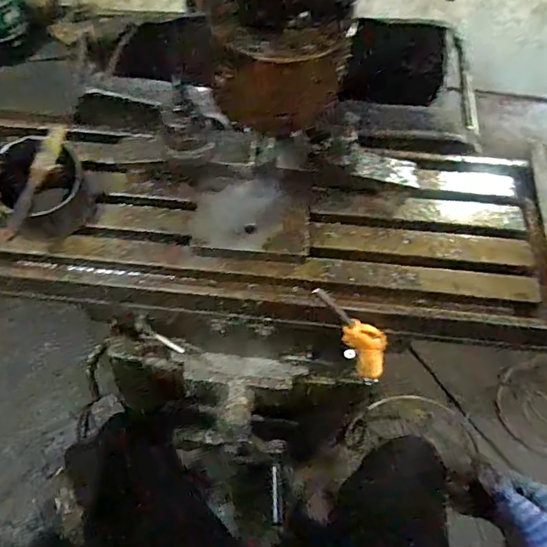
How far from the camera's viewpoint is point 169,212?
0.559 meters

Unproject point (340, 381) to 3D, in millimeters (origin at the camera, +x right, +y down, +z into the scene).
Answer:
(89, 150, 646)

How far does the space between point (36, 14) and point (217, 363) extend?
4.100ft

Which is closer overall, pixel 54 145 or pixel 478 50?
pixel 54 145

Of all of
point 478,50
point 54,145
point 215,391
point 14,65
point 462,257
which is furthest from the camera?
point 478,50

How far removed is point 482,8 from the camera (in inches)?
60.72

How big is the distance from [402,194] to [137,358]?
435 millimetres

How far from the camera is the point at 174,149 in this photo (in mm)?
532

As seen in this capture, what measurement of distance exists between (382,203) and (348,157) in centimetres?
7.7

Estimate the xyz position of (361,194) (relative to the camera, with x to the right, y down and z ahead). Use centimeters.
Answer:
(10.4, -9.5, 59.3)

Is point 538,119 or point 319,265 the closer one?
point 319,265

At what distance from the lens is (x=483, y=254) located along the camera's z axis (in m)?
0.554

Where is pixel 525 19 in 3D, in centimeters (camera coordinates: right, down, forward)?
(74.4, -75.9, 156.3)

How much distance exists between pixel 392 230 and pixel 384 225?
0.012 meters

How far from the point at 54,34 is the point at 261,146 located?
1166 mm

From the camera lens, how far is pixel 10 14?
125.9cm

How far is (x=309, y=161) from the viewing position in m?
0.547

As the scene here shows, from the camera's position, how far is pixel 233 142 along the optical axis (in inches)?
21.48

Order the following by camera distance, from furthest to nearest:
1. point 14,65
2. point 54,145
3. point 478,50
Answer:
1. point 478,50
2. point 14,65
3. point 54,145

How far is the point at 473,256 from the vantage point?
555 mm

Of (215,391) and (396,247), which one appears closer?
(396,247)

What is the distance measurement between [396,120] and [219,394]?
0.427 m

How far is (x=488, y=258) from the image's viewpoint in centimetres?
55.4
